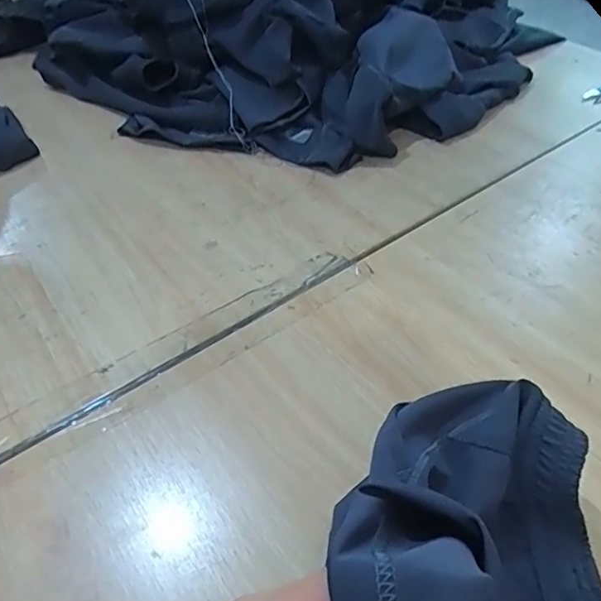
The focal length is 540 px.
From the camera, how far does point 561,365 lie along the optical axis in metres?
0.472

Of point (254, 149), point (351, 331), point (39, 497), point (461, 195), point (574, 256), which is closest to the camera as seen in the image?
point (39, 497)

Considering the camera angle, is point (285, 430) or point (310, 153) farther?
point (310, 153)

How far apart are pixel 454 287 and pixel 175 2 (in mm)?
553

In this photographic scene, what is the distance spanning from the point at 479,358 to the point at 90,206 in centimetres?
47.7

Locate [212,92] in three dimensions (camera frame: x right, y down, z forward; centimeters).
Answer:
(-12.5, -29.4, 75.5)

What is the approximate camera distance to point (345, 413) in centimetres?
44.1

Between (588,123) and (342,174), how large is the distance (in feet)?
1.266

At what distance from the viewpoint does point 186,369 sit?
0.480 meters

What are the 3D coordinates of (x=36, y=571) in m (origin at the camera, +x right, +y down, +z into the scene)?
(-0.175, 0.179, 0.369)

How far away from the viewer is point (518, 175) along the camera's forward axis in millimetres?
679

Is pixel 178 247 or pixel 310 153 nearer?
pixel 178 247

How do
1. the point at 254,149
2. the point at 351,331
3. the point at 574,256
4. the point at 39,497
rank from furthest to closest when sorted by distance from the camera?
the point at 254,149, the point at 574,256, the point at 351,331, the point at 39,497

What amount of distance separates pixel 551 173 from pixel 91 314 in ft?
1.884

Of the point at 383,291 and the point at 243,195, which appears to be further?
the point at 243,195

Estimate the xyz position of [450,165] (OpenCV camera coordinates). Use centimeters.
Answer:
(19.6, -17.5, 69.4)

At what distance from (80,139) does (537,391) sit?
678mm

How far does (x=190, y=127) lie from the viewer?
756 mm

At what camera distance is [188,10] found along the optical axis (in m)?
0.734

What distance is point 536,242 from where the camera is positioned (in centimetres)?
58.8

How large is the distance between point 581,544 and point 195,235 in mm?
448

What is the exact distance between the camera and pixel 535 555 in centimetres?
34.6

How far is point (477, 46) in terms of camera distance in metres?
0.863
